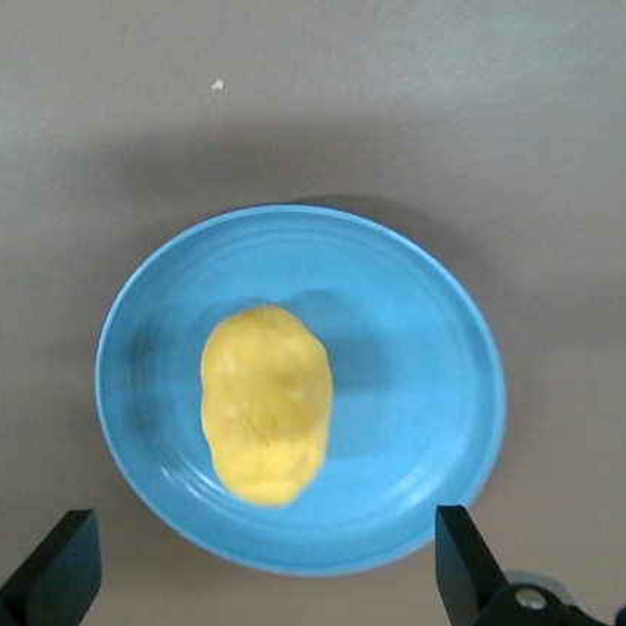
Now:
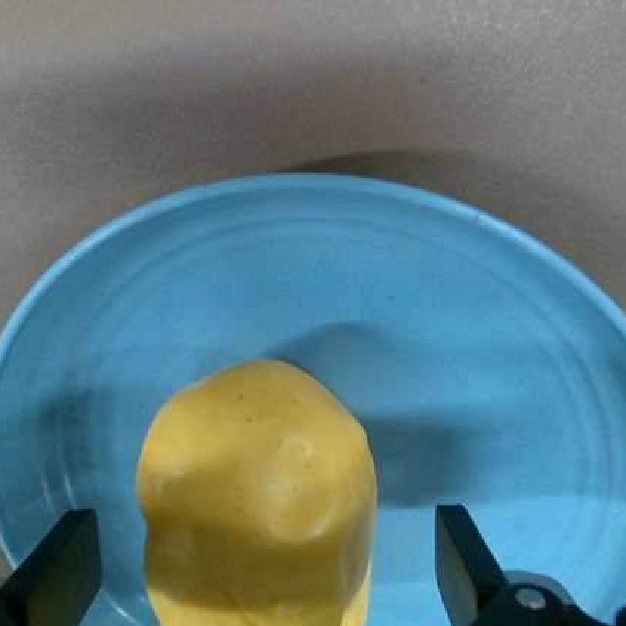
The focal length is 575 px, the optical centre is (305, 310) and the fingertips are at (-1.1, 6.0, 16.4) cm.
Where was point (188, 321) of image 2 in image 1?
[225, 287]
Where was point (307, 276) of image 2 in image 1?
[295, 261]
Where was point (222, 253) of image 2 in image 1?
[248, 248]
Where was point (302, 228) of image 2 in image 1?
[294, 234]
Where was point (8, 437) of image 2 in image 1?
[113, 353]
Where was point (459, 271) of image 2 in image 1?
[380, 261]
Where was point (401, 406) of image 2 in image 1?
[345, 335]
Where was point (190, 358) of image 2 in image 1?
[224, 310]
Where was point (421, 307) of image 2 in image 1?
[358, 280]
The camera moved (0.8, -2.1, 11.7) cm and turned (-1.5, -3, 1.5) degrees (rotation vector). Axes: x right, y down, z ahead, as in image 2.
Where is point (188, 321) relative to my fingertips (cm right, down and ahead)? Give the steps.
Match in image 1: (225, 287)
Lens distortion: small
Without the rotation = (225, 287) rotated by (1.5, 3, -1.5) degrees = (255, 274)
Parallax in x = 255 - 188 = 67 px
Pixels from centre = 255 - 305 = -50 px
Depth = (focal length × move right - pixels from centre × move ahead) / parallax = (575 × 0.8 - (-50) × 11.7) / 67 = (460 - (-585)) / 67 = 1045 / 67 = 15.6 cm
Right of the camera = (x - centre x) × depth / focal length = (188 - 305) × 15.6 / 575 = -3.2 cm
Down from the camera = (y - centre y) × depth / focal length = (321 - 310) × 15.6 / 575 = 0.3 cm
Offset = (right, down, depth) - fingertips = (-3.2, 0.3, 15.6) - (-1.1, 6.0, 16.4) = (-2.1, -5.7, -0.8) cm
Between the fingers? no
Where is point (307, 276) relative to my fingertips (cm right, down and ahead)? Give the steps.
Match in image 1: (295, 261)
Lens distortion: small
Without the rotation = (295, 261) rotated by (1.5, 3, -1.5) degrees = (324, 246)
Parallax in y = 246 - 276 = -30 px
Pixels from centre = 246 - 310 = -64 px
Depth = (focal length × move down - pixels from centre × move ahead) / parallax = (575 × (-2.1) - (-64) × 11.7) / (-30) = (-1207.5 - (-748.8)) / (-30) = -458.7 / (-30) = 15.3 cm
Right of the camera = (x - centre x) × depth / focal length = (307 - 305) × 15.3 / 575 = 0.1 cm
Down from the camera = (y - centre y) × depth / focal length = (276 - 310) × 15.3 / 575 = -0.9 cm
Offset = (right, down, depth) - fingertips = (0.1, -0.9, 15.3) - (-1.1, 6.0, 16.4) = (1.2, -6.9, -1.1) cm
Between the fingers? no
